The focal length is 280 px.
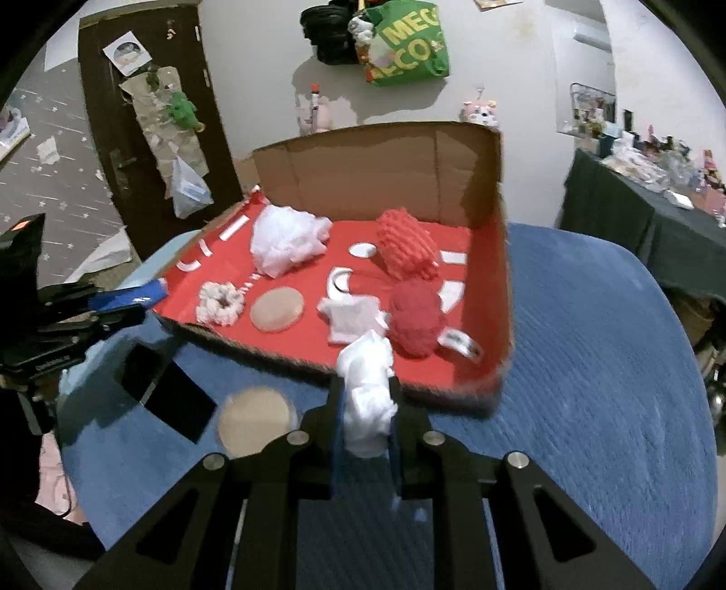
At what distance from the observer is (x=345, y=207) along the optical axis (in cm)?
37.9

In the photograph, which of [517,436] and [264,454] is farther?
[517,436]

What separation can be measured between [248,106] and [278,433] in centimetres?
168.0

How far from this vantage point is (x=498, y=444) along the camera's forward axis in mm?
147

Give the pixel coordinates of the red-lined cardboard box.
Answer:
(495, 191)

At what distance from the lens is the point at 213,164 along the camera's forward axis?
1.269 meters

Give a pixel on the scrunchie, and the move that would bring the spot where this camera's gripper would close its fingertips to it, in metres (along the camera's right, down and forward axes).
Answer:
(221, 303), offset (-0.148, -0.049, 0.133)

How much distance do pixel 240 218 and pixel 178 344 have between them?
0.695ft

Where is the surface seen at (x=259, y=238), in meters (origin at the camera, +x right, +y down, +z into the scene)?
(-0.117, -0.087, 0.289)

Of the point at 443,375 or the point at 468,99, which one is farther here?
the point at 468,99

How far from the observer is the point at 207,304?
0.269m

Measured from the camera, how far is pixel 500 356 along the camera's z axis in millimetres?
125

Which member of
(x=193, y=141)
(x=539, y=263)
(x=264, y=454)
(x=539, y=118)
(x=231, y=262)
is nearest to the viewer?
(x=264, y=454)

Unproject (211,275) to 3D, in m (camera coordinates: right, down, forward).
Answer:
(-0.197, -0.052, 0.320)

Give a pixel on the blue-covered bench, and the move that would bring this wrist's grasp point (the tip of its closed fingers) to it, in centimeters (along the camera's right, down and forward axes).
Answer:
(590, 363), offset (18.3, 0.3, 3.9)

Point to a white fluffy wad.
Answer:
[368, 390]

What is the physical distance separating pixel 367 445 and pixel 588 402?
17.3cm

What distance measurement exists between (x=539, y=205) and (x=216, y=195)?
1.711 m

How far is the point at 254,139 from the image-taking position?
1.261 meters

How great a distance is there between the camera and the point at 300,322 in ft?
0.823

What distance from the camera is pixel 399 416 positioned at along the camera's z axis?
0.281ft
